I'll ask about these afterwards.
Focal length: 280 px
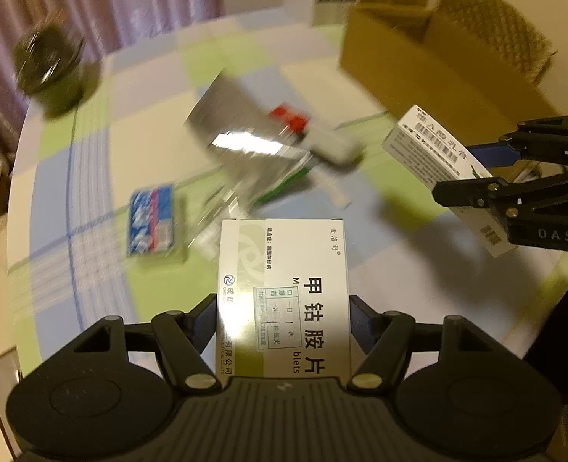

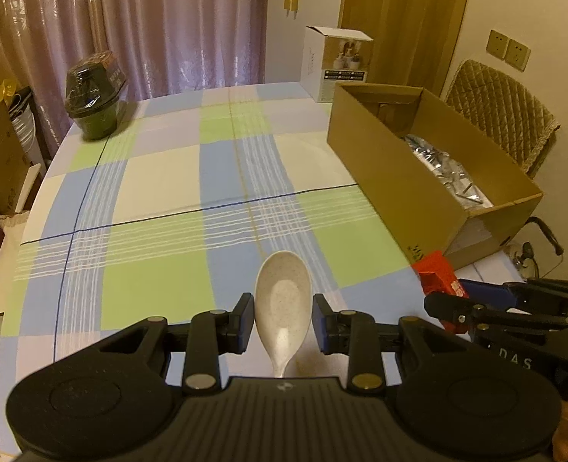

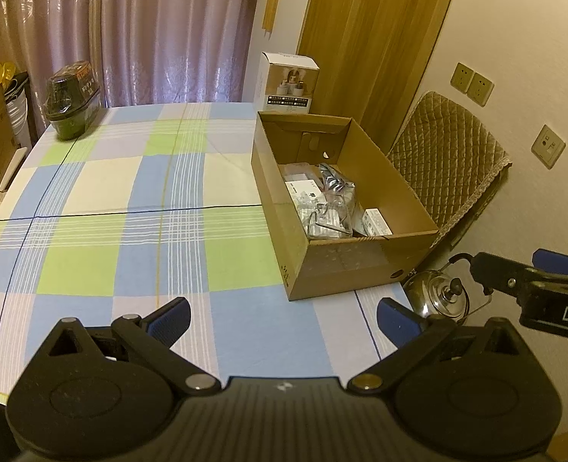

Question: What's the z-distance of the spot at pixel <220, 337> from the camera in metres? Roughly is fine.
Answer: roughly 0.35 metres

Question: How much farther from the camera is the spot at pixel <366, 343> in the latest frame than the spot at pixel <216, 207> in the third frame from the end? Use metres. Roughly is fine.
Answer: 0.06 metres

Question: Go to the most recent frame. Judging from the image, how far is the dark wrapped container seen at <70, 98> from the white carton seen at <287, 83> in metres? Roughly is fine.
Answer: roughly 0.53 metres

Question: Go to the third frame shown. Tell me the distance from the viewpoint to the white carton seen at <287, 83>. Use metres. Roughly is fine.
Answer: roughly 0.65 metres

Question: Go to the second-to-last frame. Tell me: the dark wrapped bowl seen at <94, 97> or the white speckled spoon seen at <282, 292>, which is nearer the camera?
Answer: the white speckled spoon

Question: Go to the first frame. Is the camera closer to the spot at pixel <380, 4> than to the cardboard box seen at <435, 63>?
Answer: no

